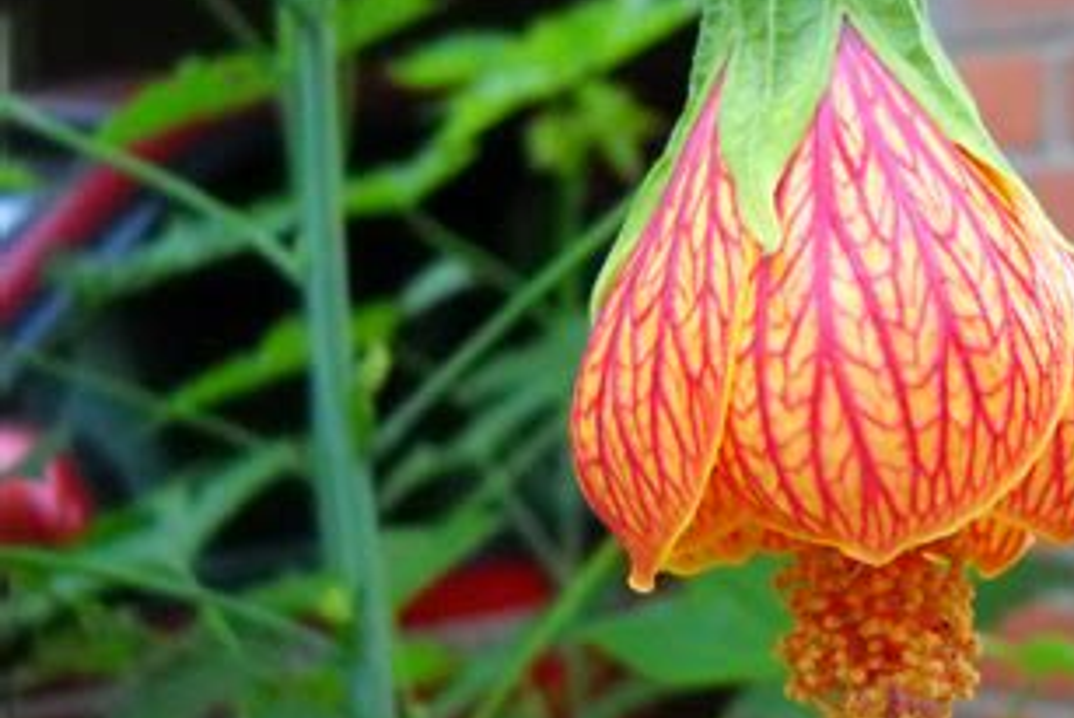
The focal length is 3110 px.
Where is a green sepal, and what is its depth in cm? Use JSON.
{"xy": [799, 36], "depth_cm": 21.5}
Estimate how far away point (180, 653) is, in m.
0.27
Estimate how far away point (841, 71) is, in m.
0.21
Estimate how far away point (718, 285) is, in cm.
19.7
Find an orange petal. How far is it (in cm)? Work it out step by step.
Position in the image: (890, 330)
Edge pixels: (869, 50), (883, 562)
Span in pixels = sqrt((883 - 869)^2 + (562 - 50)^2) = 512 px
True span: about 3.1 cm
Depth = focal length * true span / span in pixels = 3110 * 3.1 / 512 = 18.8 cm
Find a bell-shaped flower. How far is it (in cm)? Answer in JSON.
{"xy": [844, 323], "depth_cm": 19.0}
